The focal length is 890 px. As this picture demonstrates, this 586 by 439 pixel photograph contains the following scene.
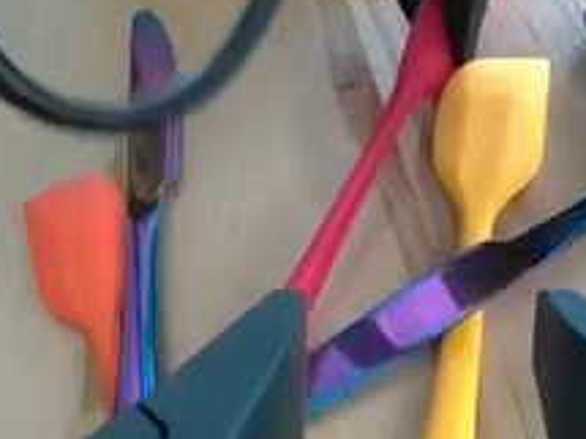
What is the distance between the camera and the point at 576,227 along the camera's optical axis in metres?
0.270

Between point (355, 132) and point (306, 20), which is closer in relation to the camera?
point (355, 132)

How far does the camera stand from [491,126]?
0.997ft

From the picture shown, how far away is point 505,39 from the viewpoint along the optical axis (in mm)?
333

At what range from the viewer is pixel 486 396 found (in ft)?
0.857

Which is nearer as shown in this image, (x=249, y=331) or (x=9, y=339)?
(x=249, y=331)

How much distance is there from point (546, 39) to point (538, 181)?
0.066 meters

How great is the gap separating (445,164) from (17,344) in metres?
0.163

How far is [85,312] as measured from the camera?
312 millimetres

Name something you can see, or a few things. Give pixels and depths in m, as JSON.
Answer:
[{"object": "orange spatula", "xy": [80, 257], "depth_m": 0.324}, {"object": "red utensil", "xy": [369, 156], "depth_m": 0.314}]

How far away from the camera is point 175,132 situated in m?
0.349

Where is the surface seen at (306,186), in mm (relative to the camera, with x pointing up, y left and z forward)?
(12, -6, 321)

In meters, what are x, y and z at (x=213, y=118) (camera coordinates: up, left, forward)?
(0.040, 0.031, 0.350)

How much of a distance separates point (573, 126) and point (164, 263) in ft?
0.502

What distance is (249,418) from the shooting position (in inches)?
2.80

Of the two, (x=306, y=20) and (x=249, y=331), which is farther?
(x=306, y=20)

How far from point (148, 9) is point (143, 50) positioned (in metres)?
0.028

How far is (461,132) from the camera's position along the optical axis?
306 millimetres
